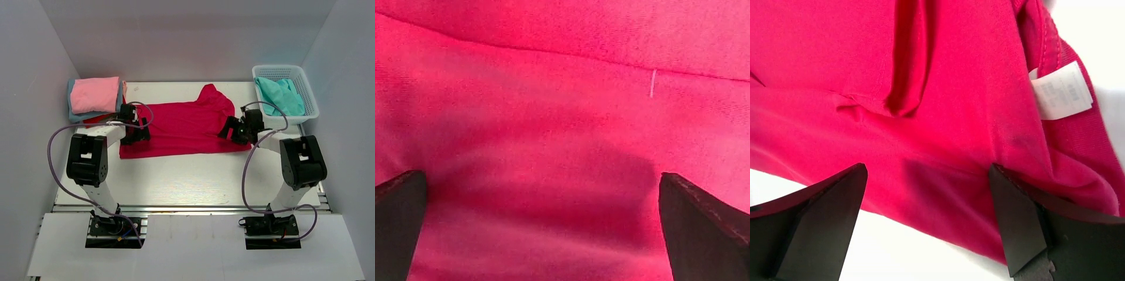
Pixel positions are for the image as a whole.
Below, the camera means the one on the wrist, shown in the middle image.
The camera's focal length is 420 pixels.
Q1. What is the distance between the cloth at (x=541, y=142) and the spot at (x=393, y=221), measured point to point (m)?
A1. The distance is about 0.052 m.

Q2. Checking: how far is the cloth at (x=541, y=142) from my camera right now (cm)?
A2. Its depth is about 14.2 cm.

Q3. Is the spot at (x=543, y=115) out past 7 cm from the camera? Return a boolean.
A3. True

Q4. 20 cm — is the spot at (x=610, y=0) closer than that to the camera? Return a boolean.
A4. True

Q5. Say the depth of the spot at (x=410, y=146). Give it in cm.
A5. 13.7 cm, roughly.

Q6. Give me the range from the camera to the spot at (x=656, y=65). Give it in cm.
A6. The depth is 13.8 cm.

